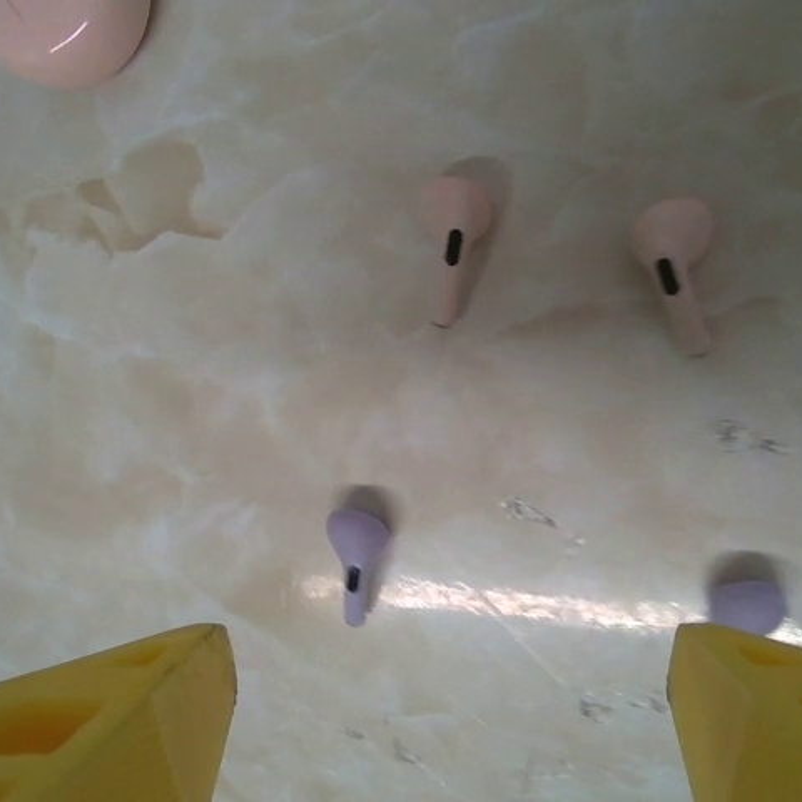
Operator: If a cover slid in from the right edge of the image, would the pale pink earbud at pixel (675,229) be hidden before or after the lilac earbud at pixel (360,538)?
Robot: before
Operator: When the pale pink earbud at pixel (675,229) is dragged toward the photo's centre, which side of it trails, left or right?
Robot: right
